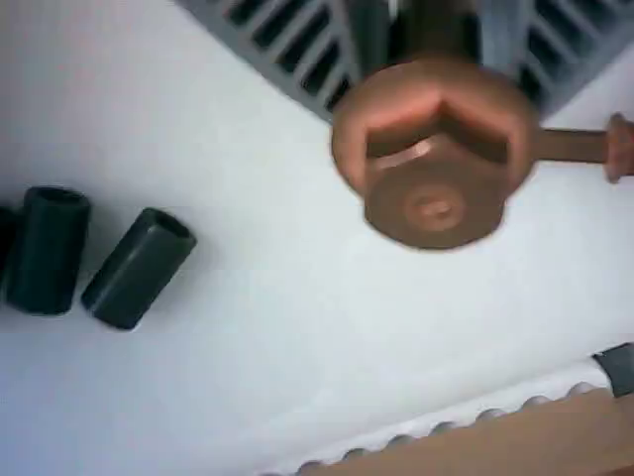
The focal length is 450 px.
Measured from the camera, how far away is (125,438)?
0.236 m

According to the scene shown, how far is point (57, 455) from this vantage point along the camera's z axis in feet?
0.771

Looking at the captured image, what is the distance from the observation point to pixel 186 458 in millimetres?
236

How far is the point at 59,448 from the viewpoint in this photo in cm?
23.5
